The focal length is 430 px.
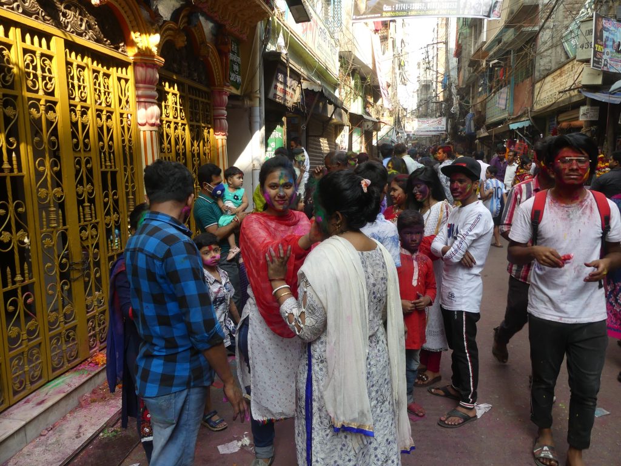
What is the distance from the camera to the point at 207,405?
3178mm

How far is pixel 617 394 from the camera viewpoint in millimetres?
3520

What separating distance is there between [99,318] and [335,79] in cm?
1308

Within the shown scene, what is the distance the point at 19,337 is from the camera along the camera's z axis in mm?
3023

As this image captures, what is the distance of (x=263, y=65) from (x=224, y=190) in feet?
15.3

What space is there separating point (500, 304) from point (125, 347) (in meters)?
4.92

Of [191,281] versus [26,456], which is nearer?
[191,281]

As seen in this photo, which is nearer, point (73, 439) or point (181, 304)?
point (181, 304)

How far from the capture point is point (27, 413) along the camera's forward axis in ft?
9.36

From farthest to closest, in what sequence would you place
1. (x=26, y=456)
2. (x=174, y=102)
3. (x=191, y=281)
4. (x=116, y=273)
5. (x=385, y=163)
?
(x=385, y=163) → (x=174, y=102) → (x=26, y=456) → (x=116, y=273) → (x=191, y=281)

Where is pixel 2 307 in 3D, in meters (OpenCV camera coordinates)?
(-1.97, 0.48, 2.78)

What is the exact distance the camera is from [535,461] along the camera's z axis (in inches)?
106

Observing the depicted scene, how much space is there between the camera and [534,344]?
2.64m

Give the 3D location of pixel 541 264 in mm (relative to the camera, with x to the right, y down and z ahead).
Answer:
(1308, 177, 2447)

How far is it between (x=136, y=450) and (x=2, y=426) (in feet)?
2.69

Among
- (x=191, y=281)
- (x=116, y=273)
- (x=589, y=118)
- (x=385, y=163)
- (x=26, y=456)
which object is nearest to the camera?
(x=191, y=281)

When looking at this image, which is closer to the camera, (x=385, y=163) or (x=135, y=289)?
(x=135, y=289)

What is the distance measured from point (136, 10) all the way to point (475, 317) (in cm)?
404

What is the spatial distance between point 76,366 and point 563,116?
14.5 metres

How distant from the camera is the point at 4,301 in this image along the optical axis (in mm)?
2891

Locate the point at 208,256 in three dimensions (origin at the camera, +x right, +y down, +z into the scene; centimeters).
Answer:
(-76, 18, 325)

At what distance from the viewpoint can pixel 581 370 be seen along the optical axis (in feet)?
8.09

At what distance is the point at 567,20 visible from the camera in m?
14.2
